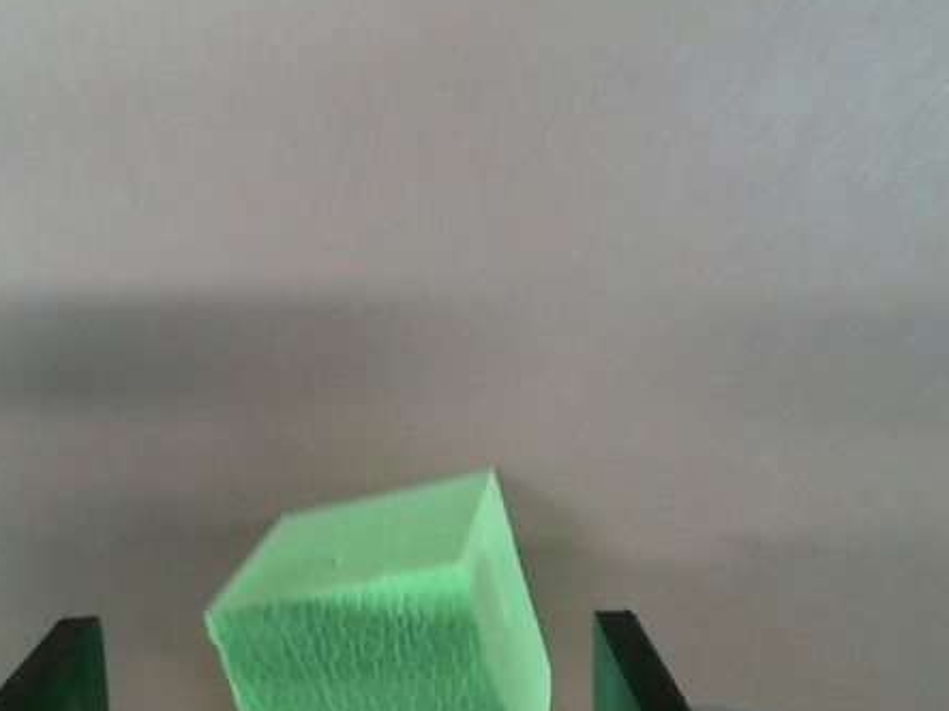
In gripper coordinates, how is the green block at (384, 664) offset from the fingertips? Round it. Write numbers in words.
right: one centimetre, down: zero centimetres, back: one centimetre
